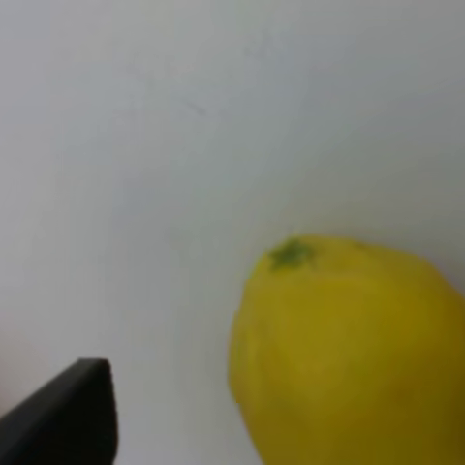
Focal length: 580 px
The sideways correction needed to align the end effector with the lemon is 0.9 cm to the right.
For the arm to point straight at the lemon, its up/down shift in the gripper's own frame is 0.3 cm up.
